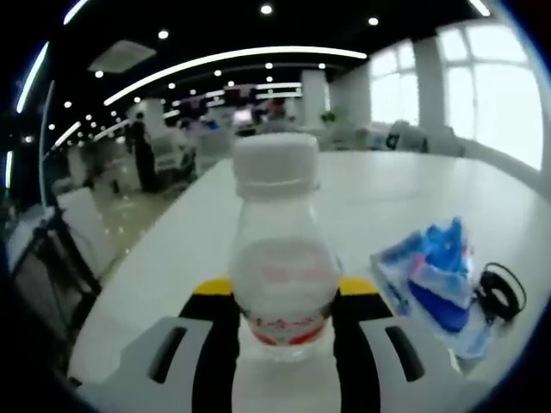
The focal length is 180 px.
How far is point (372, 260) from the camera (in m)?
0.208
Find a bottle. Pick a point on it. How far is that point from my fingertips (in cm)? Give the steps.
Where the fingertips would meet: pixel (279, 272), depth ≈ 12.4 cm
Bottle: pixel (284, 268), depth ≈ 6.8 cm
Ahead = object depth - fingertip depth = 6.8 - 12.4 = -5.6 cm
Right of the fingertips ≈ 0.3 cm
Down from the fingertips ≈ -2.4 cm
Total distance = √(ahead² + right² + down²) = √((-5.6)² + 0.3² + (-2.4)²) = 6.1 cm
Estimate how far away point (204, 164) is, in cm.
193.1
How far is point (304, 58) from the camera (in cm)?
386.2
